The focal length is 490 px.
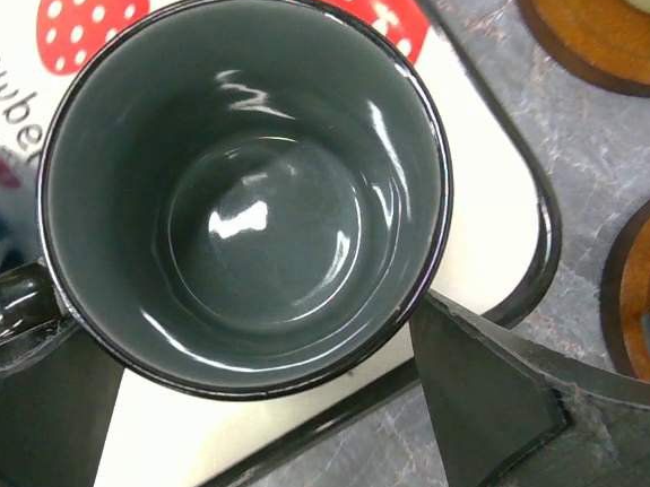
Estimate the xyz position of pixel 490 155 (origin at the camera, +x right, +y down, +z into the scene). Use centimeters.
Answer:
(6.1, -3.3, 19.0)

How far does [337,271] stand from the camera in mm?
133

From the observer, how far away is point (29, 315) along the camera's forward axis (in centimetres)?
10.7

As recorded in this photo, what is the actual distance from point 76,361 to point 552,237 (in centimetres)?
16.0

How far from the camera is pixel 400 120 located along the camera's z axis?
111 millimetres

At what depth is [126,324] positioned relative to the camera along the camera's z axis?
0.104m

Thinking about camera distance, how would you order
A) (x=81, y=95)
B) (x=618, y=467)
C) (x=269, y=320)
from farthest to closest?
1. (x=269, y=320)
2. (x=81, y=95)
3. (x=618, y=467)

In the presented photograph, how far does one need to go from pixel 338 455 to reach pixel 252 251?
0.097 metres

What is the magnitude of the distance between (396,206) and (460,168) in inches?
3.25

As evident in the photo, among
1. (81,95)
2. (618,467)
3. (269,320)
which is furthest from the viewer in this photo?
(269,320)

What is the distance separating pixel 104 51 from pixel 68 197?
33 mm

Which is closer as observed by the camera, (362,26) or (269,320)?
(362,26)

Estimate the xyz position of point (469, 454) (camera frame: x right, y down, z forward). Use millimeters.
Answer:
(31, 46, 109)

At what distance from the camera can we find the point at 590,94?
206 mm

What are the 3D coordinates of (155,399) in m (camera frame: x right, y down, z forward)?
(-0.065, 0.059, 0.180)

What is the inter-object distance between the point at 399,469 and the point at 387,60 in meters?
0.150

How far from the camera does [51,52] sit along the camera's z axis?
191mm

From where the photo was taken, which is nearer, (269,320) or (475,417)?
(475,417)

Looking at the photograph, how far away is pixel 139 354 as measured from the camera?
0.323ft

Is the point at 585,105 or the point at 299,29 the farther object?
the point at 585,105

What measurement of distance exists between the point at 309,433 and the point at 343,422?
1.3cm

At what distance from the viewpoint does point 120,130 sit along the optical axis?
11.2cm

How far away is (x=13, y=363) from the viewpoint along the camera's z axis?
8.2 cm
